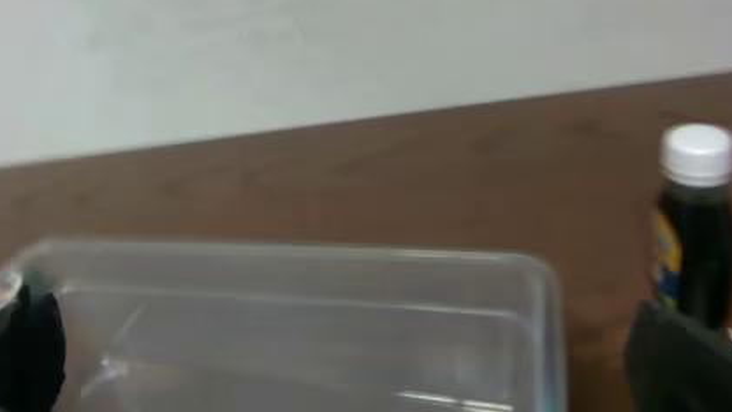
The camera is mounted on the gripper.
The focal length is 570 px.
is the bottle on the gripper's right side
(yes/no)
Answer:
Yes.
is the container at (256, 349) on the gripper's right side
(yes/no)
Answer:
No.
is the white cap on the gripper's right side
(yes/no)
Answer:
Yes.
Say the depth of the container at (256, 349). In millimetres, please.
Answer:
333
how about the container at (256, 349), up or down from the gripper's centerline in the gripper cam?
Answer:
down
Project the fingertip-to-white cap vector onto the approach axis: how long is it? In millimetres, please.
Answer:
181
